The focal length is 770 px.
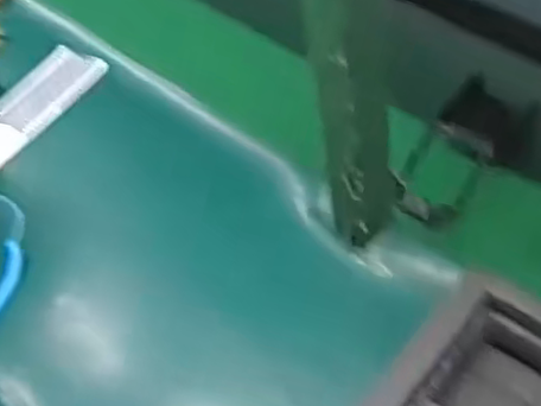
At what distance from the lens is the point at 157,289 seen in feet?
3.072

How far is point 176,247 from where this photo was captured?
3.068 ft

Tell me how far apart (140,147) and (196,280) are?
0.173m

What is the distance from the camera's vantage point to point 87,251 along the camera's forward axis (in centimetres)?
95.0

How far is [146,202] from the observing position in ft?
3.089

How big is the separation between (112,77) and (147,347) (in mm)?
320

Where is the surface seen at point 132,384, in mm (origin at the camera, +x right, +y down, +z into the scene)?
(-162, 216, 927)

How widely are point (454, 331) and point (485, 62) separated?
0.361 meters

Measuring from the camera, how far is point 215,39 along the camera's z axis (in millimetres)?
1525

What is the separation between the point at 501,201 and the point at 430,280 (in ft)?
0.340

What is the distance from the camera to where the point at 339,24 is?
0.516 m

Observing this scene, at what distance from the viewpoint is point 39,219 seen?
907mm

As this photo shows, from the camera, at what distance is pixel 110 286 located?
0.946 meters

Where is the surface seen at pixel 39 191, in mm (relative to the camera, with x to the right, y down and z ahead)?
(-260, -12, 906)

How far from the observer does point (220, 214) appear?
0.918 meters

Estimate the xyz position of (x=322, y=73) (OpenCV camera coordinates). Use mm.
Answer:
(39, -94, 559)

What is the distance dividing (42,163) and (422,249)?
1.513ft
